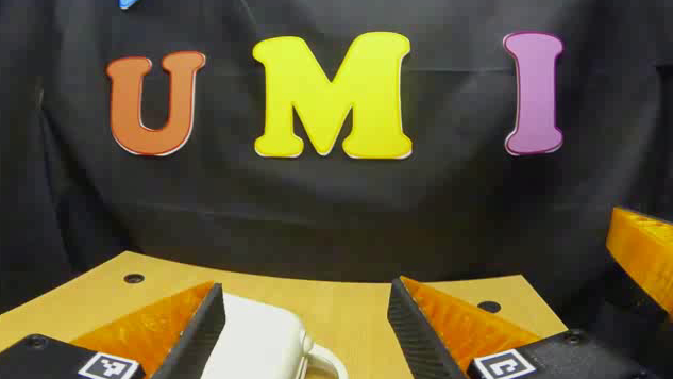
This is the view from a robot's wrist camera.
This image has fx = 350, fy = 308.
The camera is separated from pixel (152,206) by 76.8 cm.
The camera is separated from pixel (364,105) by 64.8 cm.
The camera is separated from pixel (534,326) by 52.8 cm.
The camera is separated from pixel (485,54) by 58.8 cm.
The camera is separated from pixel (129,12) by 65.5 cm.
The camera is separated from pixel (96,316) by 50.0 cm.
